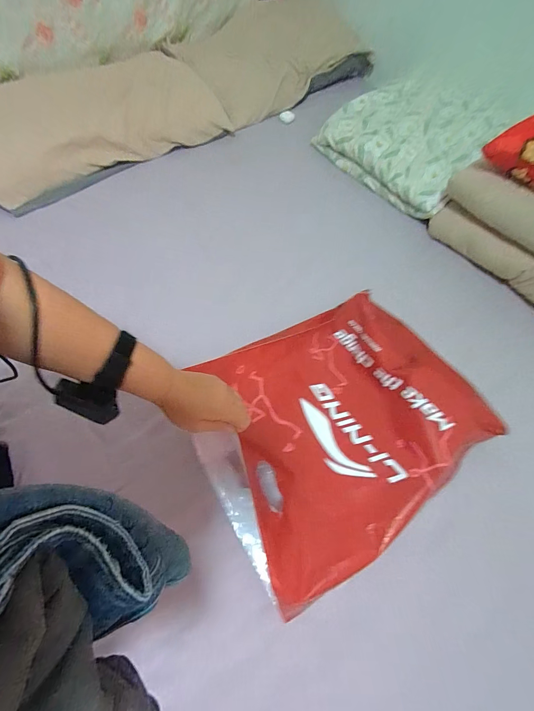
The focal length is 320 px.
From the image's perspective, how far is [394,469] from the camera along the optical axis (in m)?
0.502

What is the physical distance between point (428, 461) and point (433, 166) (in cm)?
76.5

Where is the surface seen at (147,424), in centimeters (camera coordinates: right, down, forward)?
(-21.0, 12.2, 55.5)

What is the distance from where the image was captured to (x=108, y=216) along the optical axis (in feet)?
3.030

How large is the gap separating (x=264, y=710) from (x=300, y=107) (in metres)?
1.460

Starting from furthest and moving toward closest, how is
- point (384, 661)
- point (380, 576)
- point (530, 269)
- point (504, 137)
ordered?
point (530, 269) > point (504, 137) > point (380, 576) > point (384, 661)

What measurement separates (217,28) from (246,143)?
0.509 metres

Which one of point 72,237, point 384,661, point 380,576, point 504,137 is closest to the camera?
point 384,661

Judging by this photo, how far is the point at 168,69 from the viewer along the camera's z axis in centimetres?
89.4

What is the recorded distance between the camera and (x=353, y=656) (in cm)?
45.9

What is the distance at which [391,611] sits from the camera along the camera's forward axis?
49.3 centimetres

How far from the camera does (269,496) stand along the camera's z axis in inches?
17.58

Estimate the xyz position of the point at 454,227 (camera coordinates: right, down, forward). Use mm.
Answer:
(468, -319, 792)

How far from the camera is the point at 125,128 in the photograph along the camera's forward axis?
896 mm

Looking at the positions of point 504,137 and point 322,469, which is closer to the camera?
point 322,469

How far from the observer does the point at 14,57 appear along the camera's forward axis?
31.78 inches

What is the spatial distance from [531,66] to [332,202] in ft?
2.598

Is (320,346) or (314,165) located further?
(314,165)

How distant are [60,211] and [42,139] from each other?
0.201 metres

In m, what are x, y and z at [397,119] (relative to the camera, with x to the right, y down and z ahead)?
(0.380, -0.688, 0.924)

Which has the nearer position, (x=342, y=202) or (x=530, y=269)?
(x=530, y=269)

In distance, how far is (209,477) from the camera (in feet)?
1.733

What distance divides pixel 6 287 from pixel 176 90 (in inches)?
36.81
